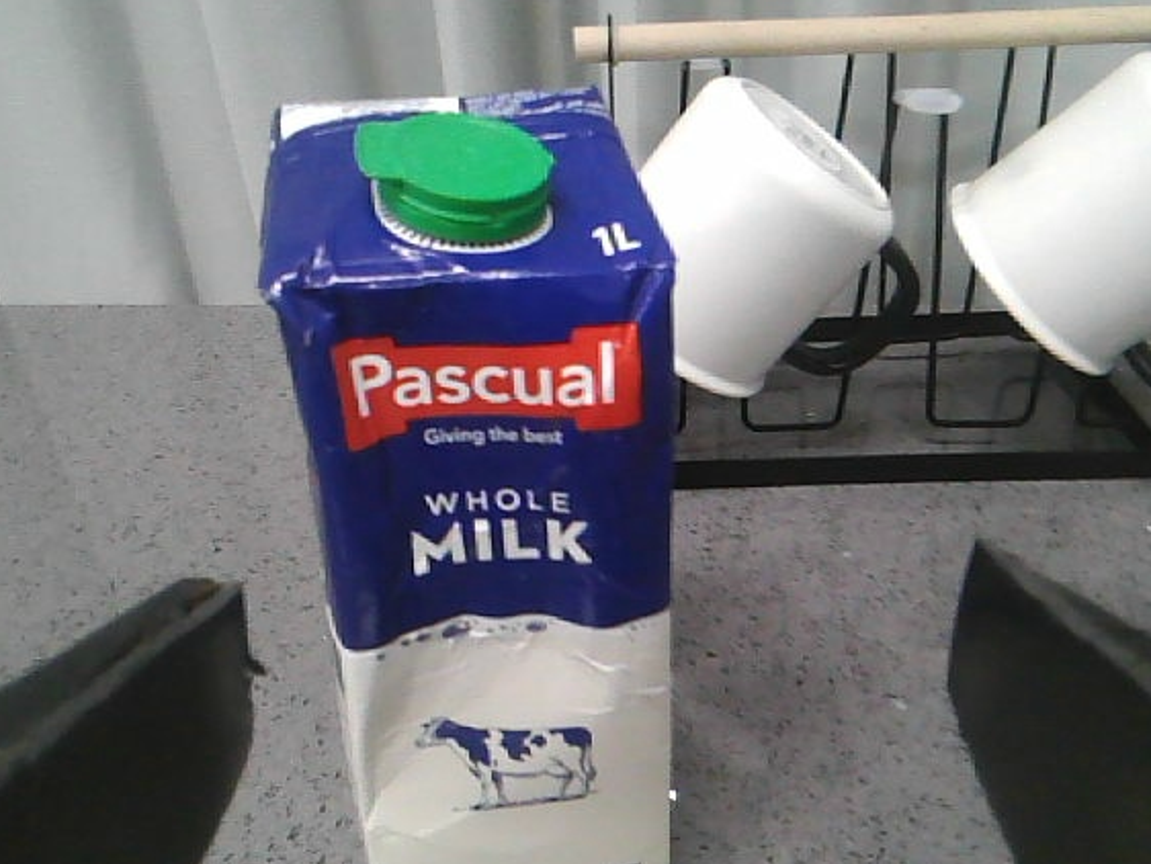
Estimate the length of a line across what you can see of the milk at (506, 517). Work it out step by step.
Real span ≈ 6.7 cm
Opposite edges: (321, 524), (669, 511)
Apparent span = √((669 - 321)² + (524 - 511)²) = 348 px
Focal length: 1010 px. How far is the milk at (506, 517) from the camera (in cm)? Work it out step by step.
Distance = focal length × real span / apparent span = 1010 × 6.7 / 348 = 19.4 cm
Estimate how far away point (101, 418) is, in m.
0.500
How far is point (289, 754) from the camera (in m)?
0.323
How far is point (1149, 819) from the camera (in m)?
0.083
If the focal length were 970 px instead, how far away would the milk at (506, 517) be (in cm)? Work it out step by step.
Distance = focal length × real span / apparent span = 970 × 6.7 / 348 = 18.7 cm
